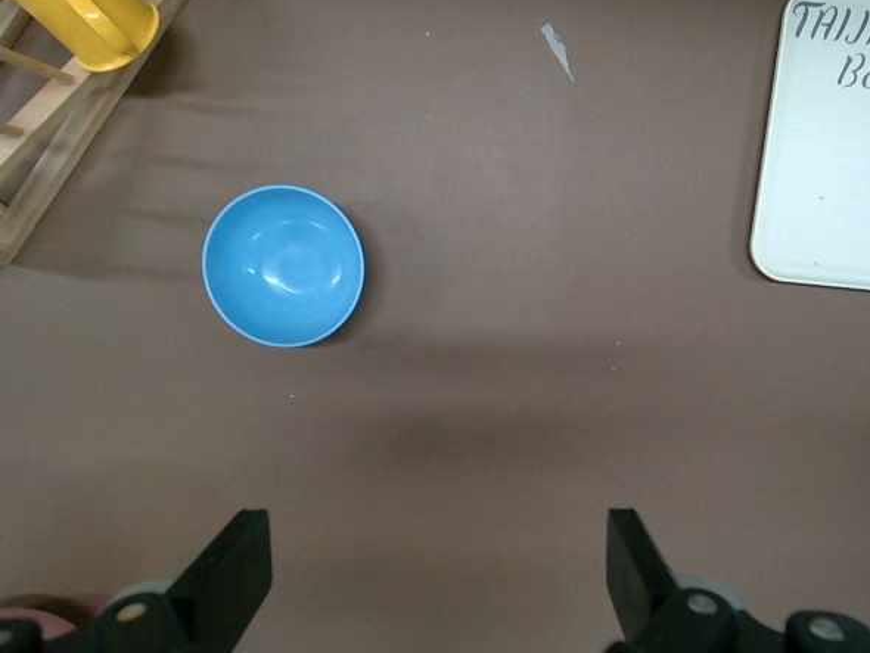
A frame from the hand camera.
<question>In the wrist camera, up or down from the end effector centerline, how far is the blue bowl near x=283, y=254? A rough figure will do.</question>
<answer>Up: 3 inches</answer>
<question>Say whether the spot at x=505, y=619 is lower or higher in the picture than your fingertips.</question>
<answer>Lower</answer>
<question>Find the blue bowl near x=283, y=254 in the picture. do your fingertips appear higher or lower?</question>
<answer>Lower</answer>
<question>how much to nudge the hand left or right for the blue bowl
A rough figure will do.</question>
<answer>Left: 6 inches</answer>
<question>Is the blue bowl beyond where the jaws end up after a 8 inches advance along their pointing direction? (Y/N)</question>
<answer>Y</answer>
